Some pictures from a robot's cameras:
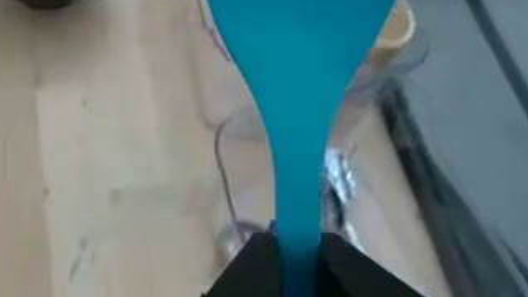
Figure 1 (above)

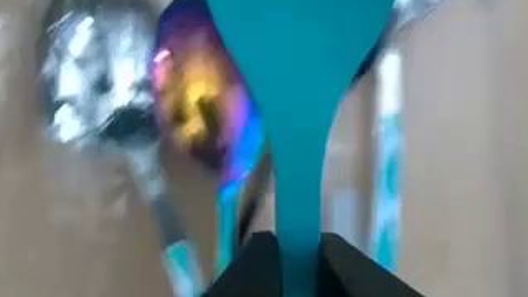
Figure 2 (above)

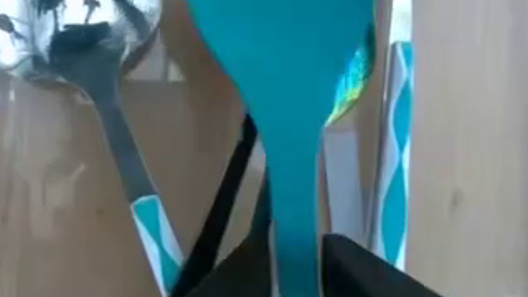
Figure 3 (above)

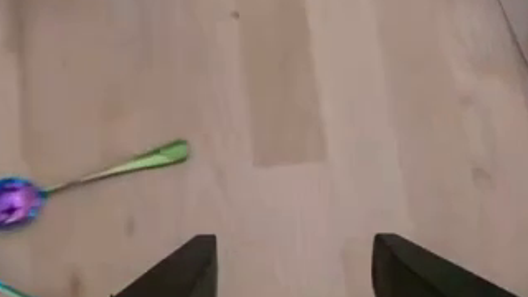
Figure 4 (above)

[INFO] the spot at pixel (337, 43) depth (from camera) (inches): 14
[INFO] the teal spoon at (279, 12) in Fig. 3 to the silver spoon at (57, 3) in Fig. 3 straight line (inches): 2
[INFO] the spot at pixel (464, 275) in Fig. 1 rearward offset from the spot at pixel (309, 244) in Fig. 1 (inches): 13
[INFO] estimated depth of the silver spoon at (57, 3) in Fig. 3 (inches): 4
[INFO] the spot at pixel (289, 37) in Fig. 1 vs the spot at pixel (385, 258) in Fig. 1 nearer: spot at pixel (289, 37) in Fig. 1
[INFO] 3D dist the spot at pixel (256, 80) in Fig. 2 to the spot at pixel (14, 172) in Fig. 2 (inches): 4
